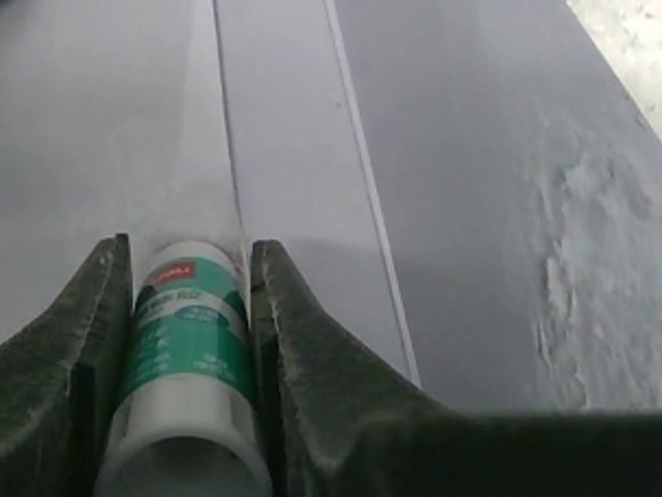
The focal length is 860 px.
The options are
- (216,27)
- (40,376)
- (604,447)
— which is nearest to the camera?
(604,447)

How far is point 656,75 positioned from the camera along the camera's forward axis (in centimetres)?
15.9

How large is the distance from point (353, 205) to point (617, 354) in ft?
0.177

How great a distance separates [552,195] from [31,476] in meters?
0.113

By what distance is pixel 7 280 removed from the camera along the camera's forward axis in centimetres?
16.5

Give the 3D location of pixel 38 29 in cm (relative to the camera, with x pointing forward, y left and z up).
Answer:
(15.7, 5.7, 4.2)

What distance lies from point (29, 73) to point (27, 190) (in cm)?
2.3

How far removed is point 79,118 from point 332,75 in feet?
0.162

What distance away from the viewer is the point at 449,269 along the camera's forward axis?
163mm

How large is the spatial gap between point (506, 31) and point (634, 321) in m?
0.057

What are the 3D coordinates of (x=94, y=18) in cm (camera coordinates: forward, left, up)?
(15.6, 4.5, 4.4)

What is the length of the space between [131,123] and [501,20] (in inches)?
2.83

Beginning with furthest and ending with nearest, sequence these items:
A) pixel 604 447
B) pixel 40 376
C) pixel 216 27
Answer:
pixel 216 27 > pixel 40 376 > pixel 604 447

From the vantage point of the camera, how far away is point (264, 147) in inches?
6.34

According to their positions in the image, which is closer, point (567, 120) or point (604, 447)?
point (604, 447)

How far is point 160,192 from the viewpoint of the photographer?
16.2cm

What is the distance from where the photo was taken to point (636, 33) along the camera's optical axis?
0.158 meters

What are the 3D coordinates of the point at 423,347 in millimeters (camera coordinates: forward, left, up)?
(166, -17, -18)

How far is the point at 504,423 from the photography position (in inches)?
1.42

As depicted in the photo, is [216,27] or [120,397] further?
[216,27]

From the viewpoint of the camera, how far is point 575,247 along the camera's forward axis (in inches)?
6.28

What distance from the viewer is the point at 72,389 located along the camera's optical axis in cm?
8.9

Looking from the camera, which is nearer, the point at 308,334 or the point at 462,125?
the point at 308,334
